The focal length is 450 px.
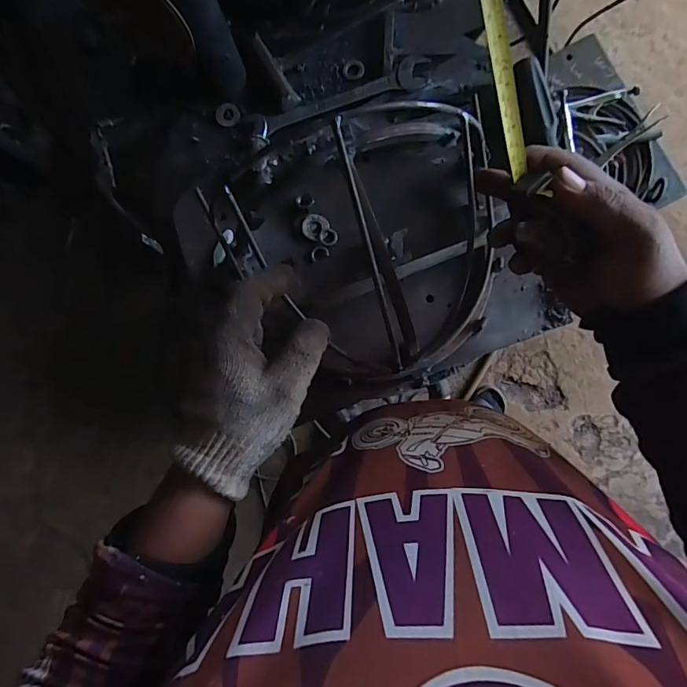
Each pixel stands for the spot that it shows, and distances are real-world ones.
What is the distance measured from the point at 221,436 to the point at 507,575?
0.18m

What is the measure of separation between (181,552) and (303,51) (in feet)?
1.71

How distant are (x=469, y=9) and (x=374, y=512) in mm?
588

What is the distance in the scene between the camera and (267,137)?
0.50 meters

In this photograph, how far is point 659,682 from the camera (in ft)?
0.50

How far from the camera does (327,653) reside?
0.579 ft

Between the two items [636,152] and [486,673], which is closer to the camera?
[486,673]

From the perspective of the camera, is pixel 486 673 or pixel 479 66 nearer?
pixel 486 673

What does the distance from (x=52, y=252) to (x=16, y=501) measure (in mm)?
743

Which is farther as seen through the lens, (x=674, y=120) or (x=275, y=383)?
(x=674, y=120)

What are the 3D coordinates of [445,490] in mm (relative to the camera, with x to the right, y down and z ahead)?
(56, 80, 247)

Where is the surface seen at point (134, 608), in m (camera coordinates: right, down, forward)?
(-0.125, 0.159, 0.270)

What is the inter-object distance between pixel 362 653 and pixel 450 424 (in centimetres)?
16.3

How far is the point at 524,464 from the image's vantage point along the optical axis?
270 millimetres

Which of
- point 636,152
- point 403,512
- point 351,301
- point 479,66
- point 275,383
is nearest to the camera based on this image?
point 403,512

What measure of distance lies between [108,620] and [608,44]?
185.1cm

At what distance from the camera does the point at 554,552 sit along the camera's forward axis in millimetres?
205

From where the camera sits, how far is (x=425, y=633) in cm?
17.8

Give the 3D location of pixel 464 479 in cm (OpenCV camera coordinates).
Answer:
(6.8, 7.6, 25.4)

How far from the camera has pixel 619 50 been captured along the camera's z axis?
1393 mm

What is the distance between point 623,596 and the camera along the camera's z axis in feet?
0.60

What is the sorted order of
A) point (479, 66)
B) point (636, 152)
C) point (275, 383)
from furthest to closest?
point (636, 152) → point (479, 66) → point (275, 383)

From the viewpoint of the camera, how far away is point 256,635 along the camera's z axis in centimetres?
19.0
